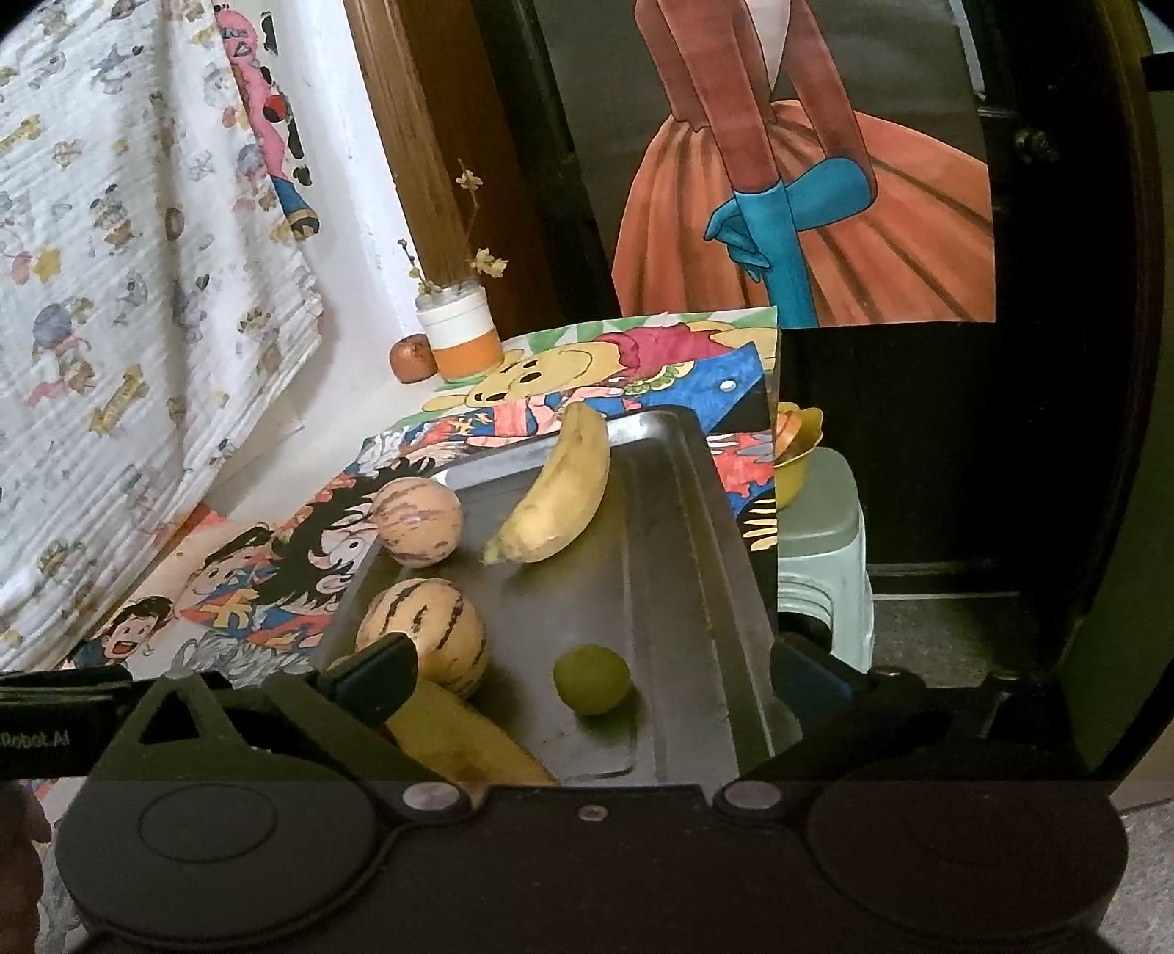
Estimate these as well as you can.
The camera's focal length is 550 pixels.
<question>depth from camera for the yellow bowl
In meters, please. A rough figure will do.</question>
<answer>Around 0.66 m</answer>
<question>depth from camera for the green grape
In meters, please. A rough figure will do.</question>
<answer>Around 0.18 m</answer>
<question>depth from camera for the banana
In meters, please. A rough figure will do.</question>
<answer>Around 0.27 m</answer>
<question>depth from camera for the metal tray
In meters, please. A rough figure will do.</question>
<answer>Around 0.27 m</answer>
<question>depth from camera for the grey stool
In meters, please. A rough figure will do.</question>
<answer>Around 0.65 m</answer>
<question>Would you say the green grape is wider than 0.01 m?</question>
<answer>Yes</answer>
